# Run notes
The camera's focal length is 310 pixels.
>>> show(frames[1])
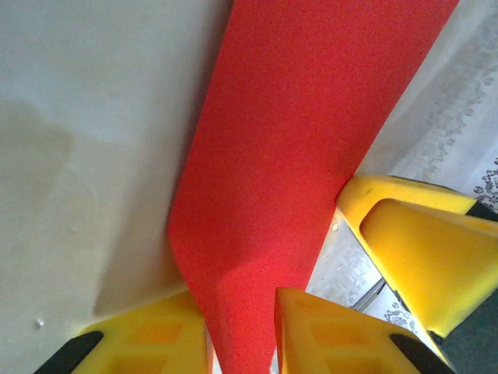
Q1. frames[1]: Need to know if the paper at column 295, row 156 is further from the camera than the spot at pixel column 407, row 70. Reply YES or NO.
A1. NO

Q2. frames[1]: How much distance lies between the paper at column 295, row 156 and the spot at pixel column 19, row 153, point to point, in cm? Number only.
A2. 6.8

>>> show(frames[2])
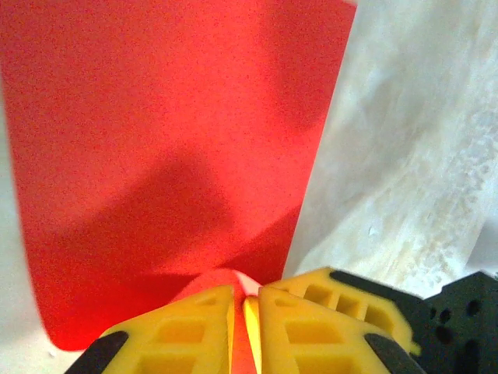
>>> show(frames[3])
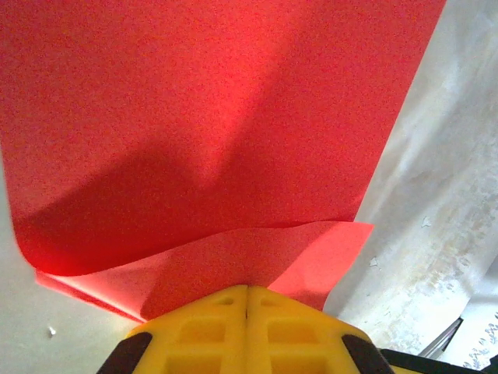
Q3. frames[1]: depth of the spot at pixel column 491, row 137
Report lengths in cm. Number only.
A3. 54.4

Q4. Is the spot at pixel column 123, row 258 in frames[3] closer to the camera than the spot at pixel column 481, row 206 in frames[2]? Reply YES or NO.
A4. YES

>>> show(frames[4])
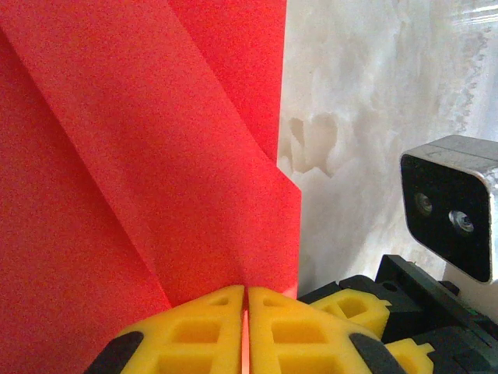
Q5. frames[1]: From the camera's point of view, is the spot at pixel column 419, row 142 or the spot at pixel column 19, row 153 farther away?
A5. spot at pixel column 419, row 142

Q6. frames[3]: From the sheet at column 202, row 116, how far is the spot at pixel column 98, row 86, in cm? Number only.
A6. 1.9

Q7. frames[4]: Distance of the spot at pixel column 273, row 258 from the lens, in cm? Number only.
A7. 9.8

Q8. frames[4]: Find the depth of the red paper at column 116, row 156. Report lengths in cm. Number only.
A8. 6.1

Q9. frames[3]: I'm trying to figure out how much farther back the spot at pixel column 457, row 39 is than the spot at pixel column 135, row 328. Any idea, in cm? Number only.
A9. 4.4

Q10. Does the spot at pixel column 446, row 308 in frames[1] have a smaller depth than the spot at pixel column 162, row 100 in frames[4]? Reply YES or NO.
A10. NO

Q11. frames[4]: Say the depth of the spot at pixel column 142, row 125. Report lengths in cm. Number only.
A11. 6.2

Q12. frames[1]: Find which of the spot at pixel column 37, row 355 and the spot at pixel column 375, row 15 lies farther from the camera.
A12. spot at pixel column 375, row 15

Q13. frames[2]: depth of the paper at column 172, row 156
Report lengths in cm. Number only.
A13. 9.1

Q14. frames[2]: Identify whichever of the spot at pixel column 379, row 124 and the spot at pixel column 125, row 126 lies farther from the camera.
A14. spot at pixel column 379, row 124

